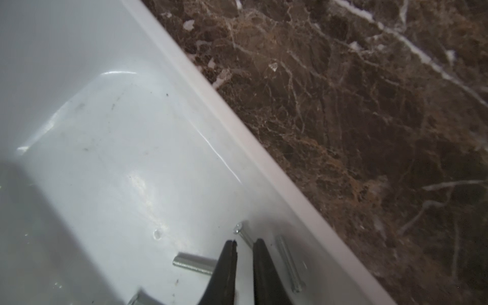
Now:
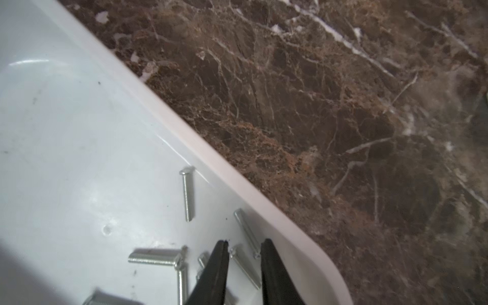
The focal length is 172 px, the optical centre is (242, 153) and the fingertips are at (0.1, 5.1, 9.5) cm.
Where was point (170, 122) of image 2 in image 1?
[236, 128]
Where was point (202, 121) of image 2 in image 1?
[267, 131]
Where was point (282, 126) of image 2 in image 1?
[349, 148]
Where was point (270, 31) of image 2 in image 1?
[348, 48]
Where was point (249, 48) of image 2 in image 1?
[323, 64]
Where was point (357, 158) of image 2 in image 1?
[435, 197]
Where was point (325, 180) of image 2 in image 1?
[393, 216]
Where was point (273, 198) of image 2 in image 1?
[331, 225]
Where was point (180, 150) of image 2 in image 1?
[233, 166]
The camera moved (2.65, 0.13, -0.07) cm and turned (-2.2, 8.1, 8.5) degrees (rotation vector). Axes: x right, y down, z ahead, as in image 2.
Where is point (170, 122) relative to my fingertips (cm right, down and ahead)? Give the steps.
Same point in image 1: (236, 128)
Lens distortion: small
With the camera's turn undone = (236, 128) rotated by (2.2, -8.1, -8.5) degrees = (207, 124)
Shift in x = 207 − 170 = 37 px
Pixels from centre = 207 − 242 = -35 px
Depth = (focal length × move right − pixels from centre × move ahead) / shift = (172 × 2.65 − (-35) × (-0.07)) / 37 = (455.8 − 2.45) / 37 = 453.35 / 37 = 12.3 cm
Right of the camera ≈ -5.1 cm
Down from the camera ≈ -2.0 cm
Offset = (right, down, depth) − fingertips = (-5.1, -2.0, 12.3) − (0.1, 5.1, 9.5) = (-5.2, -7.1, 2.8) cm
Between the fingers? no
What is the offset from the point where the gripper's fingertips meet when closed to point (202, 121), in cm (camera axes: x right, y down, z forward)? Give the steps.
Same point in image 1: (267, 131)
Lens distortion: small
With the camera's turn undone = (267, 131) rotated by (2.2, -8.1, -8.5) degrees = (239, 123)
Shift in x = 239 − 202 = 37 px
Pixels from centre = 239 − 242 = -3 px
Depth = (focal length × move right − pixels from centre × move ahead) / shift = (172 × 2.65 − (-3) × (-0.07)) / 37 = (455.8 − 0.21) / 37 = 455.59 / 37 = 12.3 cm
Right of the camera ≈ -2.8 cm
Down from the camera ≈ -2.1 cm
Offset = (right, down, depth) − fingertips = (-2.8, -2.1, 12.3) − (0.1, 5.1, 9.5) = (-2.9, -7.2, 2.8) cm
Between the fingers? no
